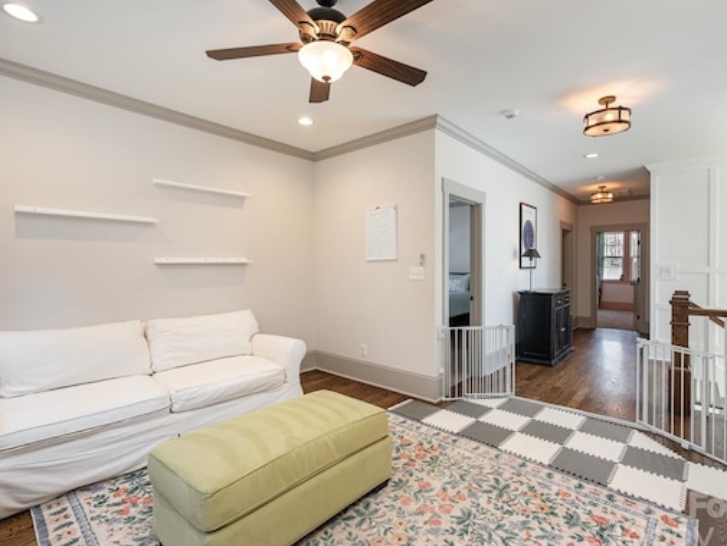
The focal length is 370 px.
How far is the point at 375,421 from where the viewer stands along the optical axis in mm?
2049

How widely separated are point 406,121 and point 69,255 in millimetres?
2995

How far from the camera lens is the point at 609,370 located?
431 cm

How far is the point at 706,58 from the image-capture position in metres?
2.28

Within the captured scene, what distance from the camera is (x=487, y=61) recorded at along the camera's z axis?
95.2 inches

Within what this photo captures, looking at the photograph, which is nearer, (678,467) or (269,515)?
(269,515)

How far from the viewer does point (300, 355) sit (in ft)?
10.4

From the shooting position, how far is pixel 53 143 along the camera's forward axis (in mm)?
2778

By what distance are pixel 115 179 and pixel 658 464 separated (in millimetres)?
4422

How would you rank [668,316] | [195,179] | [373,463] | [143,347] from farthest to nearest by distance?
[668,316] > [195,179] > [143,347] > [373,463]

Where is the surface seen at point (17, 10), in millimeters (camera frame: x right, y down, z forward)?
(-1886, -1438, 2063)

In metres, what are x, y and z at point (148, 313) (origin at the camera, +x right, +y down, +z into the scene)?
(-1.84, 0.34, 3.22)

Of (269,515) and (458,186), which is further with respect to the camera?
(458,186)

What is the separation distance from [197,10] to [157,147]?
1.58m

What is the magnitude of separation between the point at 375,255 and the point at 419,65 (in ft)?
6.12

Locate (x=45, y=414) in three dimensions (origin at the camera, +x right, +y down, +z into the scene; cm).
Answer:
(-175, 78, 210)

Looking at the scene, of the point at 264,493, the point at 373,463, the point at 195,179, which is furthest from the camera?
the point at 195,179

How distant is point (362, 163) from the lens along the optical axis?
13.0ft

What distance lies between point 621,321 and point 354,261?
7035mm

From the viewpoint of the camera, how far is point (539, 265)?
5.67m

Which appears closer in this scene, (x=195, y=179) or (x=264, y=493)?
(x=264, y=493)

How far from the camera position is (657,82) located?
103 inches

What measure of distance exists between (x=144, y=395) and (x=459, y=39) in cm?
296
